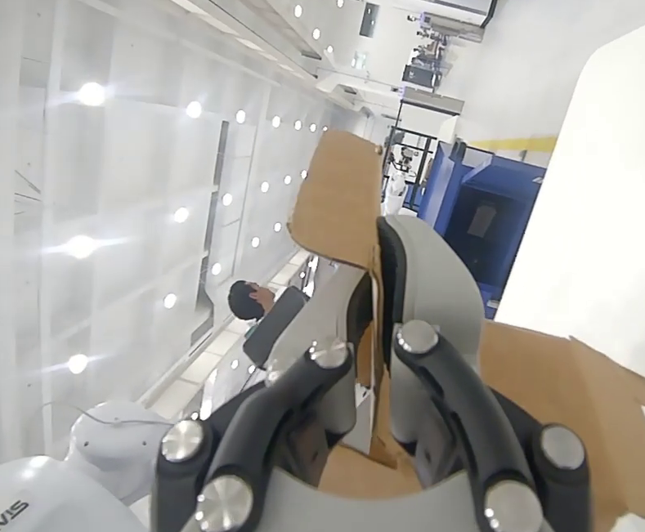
Input: Depth of the carton seen at (x=339, y=214) from the viewer? Round it.
Output: 0.1 m
Input: Depth order question: does the spot at pixel (x=105, y=252) come after the spot at pixel (x=326, y=87) going away from the camera?
Output: No
Input: In this picture, how far from the camera is the spot at pixel (x=144, y=243)? Round it.
Output: 4.9 m
